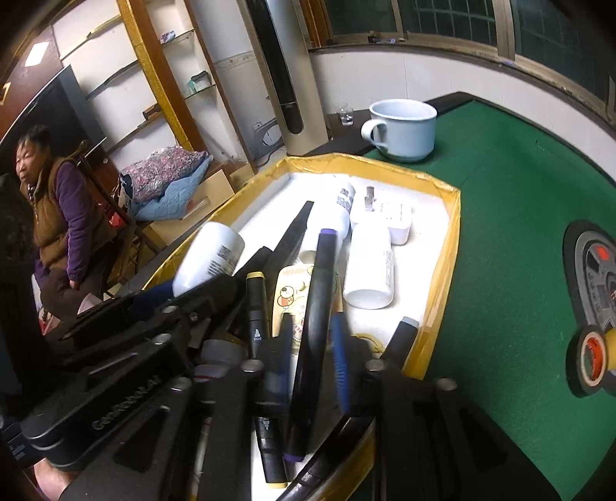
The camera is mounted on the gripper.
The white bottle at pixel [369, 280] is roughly 3.0 cm across.
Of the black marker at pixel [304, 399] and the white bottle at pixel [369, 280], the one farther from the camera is the white bottle.
